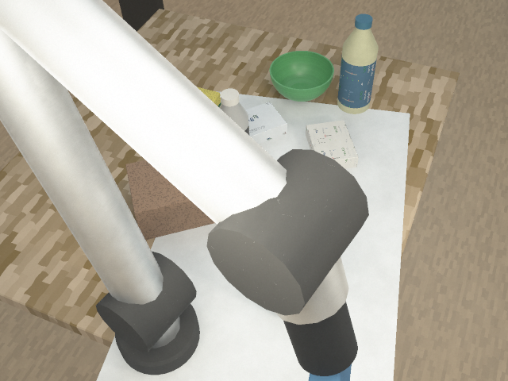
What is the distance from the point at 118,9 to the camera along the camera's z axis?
2961mm

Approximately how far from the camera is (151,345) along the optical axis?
27.38 inches

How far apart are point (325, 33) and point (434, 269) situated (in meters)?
1.390

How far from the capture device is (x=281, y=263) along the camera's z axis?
37.4cm

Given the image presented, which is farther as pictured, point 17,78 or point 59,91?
point 59,91

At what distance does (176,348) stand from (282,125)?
0.474 metres

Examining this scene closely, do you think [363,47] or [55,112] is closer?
[55,112]

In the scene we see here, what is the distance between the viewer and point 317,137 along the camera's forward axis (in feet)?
3.355

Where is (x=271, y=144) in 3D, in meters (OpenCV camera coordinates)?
(0.033, -0.086, 1.053)

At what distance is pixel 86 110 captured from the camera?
114.0 cm

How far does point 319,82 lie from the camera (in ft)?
3.774

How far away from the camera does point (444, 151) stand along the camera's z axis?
219.3 centimetres

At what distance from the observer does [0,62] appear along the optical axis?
0.470 m

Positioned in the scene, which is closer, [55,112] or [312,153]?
[312,153]

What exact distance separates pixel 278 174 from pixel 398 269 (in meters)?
0.515

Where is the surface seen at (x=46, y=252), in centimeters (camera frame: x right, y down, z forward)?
(-33.7, 10.0, 91.2)

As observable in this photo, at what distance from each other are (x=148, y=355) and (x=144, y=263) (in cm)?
16.2
